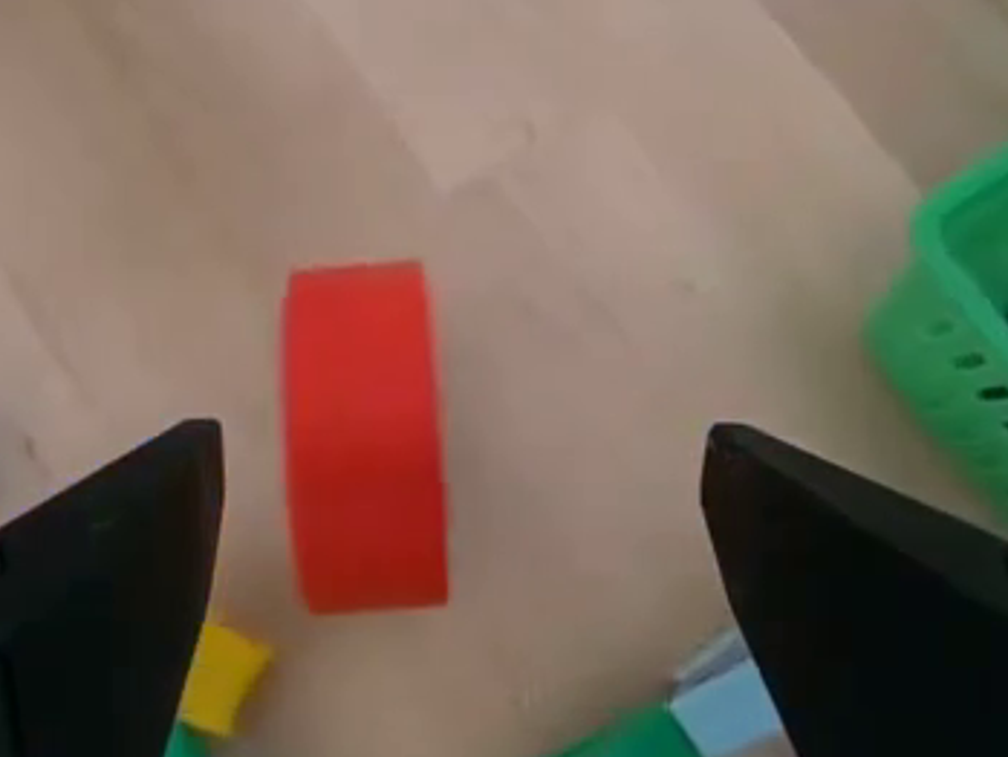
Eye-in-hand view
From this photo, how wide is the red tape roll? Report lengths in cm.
around 2.4 cm
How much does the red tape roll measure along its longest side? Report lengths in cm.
around 5.8 cm
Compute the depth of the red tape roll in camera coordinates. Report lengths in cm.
around 14.3 cm
